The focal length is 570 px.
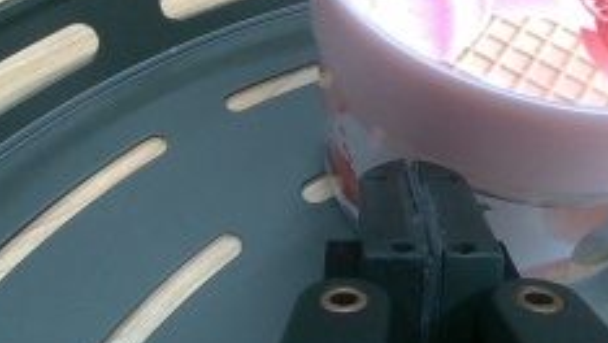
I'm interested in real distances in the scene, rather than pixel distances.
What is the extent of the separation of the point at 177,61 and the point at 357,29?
0.11 metres

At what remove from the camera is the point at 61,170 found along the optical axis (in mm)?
166

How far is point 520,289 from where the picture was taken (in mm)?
72

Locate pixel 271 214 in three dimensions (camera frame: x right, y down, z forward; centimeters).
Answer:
(-0.8, 1.2, 15.5)

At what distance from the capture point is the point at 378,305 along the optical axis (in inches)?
2.74

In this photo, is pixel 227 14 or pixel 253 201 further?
pixel 227 14

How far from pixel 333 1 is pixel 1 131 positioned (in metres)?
0.12

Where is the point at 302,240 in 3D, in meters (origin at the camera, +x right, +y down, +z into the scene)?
(0.000, 0.018, 0.150)

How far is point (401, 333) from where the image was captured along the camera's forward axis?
0.08 m

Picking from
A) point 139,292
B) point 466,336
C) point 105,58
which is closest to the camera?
point 466,336

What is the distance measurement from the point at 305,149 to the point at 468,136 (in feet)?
0.26

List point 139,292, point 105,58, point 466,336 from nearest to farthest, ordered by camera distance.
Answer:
point 466,336
point 139,292
point 105,58

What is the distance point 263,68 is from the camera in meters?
0.18

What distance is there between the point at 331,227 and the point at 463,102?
0.07 metres

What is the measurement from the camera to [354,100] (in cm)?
9.2

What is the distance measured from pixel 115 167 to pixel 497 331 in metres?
0.13

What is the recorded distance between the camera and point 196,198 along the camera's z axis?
159 mm

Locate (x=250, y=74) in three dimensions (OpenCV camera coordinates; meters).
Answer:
(-0.017, -0.031, 0.184)

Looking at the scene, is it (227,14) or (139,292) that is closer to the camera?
(139,292)

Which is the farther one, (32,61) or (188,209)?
(32,61)

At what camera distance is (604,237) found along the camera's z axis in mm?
97

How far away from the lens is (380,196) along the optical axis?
0.09 m
